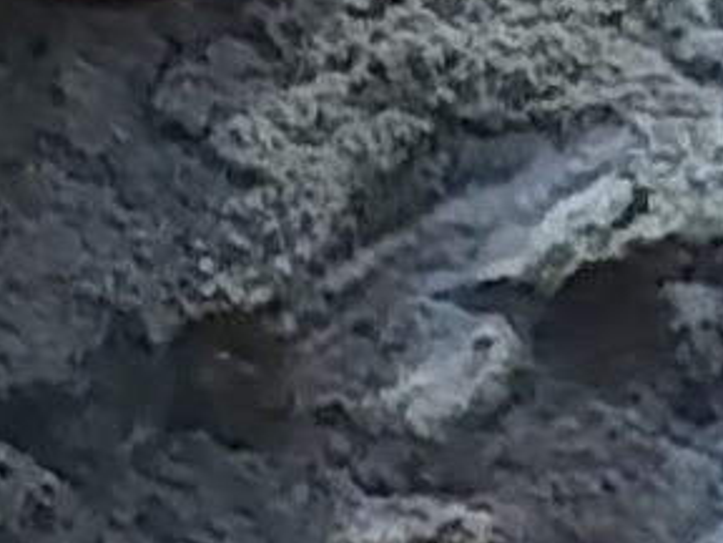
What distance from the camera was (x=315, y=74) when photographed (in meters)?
1.025

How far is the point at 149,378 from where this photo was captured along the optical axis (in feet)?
3.172

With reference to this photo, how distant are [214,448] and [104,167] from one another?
17.1 cm

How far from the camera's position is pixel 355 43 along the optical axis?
104.0 cm

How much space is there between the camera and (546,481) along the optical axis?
3.129 ft

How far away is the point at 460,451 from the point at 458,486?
19 mm

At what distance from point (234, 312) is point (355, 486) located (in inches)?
4.59

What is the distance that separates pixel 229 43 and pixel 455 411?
0.828ft

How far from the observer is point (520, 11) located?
1.068m

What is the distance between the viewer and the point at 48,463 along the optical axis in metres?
0.961

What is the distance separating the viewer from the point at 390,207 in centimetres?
100.4

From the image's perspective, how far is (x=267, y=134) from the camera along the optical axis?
3.275 ft

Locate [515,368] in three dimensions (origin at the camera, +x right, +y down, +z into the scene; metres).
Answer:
(0.084, 0.053, 0.981)

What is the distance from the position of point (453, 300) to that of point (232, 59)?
0.191m

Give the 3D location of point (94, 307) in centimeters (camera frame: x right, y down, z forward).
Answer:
(-14.7, 2.0, 95.7)

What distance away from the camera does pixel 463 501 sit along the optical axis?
3.155 ft

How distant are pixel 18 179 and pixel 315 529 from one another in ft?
0.843

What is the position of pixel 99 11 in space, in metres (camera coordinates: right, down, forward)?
(-0.153, -0.152, 1.015)
